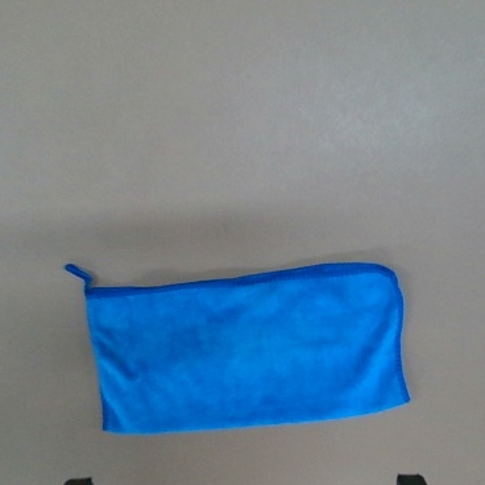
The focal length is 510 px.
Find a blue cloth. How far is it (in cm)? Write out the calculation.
Location: (290, 344)
Edge pixels: (93, 349), (399, 346)
Apparent span = √((399 - 93)² + (349 - 346)²) = 306 px
Actual span ≈ 28.9 cm
Depth = focal length · actual span / apparent span = 510 · 28.9 / 306 = 48.2 cm
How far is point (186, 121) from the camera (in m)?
0.437
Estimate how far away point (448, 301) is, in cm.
47.3
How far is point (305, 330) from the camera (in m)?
0.479
